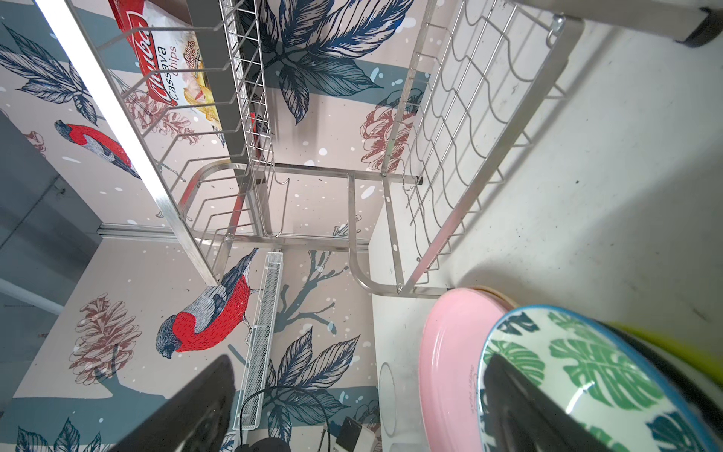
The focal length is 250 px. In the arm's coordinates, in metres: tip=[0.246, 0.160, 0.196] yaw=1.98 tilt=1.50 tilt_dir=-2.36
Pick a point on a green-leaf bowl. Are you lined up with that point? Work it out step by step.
Green-leaf bowl: pixel (594, 364)
Going straight down, the gripper lands at: (636, 378)
Offset right in the picture ≈ -0.015 m
Offset up in the picture ≈ 0.010 m
Picture right, in the arm's axes = (cos(yaw), sin(yaw)) = (cos(1.98), sin(1.98)) = (-0.398, 0.917)
Picture up, in the arm's axes = (-sin(yaw), cos(yaw)) = (-0.917, -0.398)
Move = offset right × picture right + offset up × picture up = -0.015 × (-0.398, 0.917) + 0.010 × (-0.917, -0.398) = (-0.003, -0.018) m
Target = tip + move = (0.246, 0.160) + (-0.003, -0.018) = (0.243, 0.142) m
Distance to move = √((-0.003)² + (-0.018)²) = 0.018 m
Lined up (within 0.02 m)? 0.018 < 0.02, so yes
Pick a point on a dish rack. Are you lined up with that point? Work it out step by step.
Dish rack: pixel (449, 128)
Going straight down, the gripper lands at: (636, 378)
Offset right in the picture ≈ -0.079 m
Offset up in the picture ≈ 0.355 m
Picture right, in the arm's axes = (cos(yaw), sin(yaw)) = (cos(1.98), sin(1.98)) = (-0.398, 0.917)
Picture up, in the arm's axes = (-sin(yaw), cos(yaw)) = (-0.917, -0.398)
Move = offset right × picture right + offset up × picture up = -0.079 × (-0.398, 0.917) + 0.355 × (-0.917, -0.398) = (-0.294, -0.214) m
Target = tip + move = (0.246, 0.160) + (-0.294, -0.214) = (-0.048, -0.054) m
Distance to move = √((-0.294)² + (-0.214)²) = 0.364 m
Lined up (within 0.02 m)? 0.364 ≥ 0.02, so no
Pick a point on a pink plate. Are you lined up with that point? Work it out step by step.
Pink plate: pixel (449, 352)
Going straight down, the gripper lands at: (636, 378)
Offset right in the picture ≈ -0.208 m
Offset up in the picture ≈ 0.071 m
Picture right, in the arm's axes = (cos(yaw), sin(yaw)) = (cos(1.98), sin(1.98)) = (-0.398, 0.917)
Picture up, in the arm's axes = (-sin(yaw), cos(yaw)) = (-0.917, -0.398)
Move = offset right × picture right + offset up × picture up = -0.208 × (-0.398, 0.917) + 0.071 × (-0.917, -0.398) = (0.018, -0.219) m
Target = tip + move = (0.246, 0.160) + (0.018, -0.219) = (0.264, -0.059) m
Distance to move = √(0.018² + (-0.219)²) = 0.220 m
Lined up (within 0.02 m)? 0.220 ≥ 0.02, so no
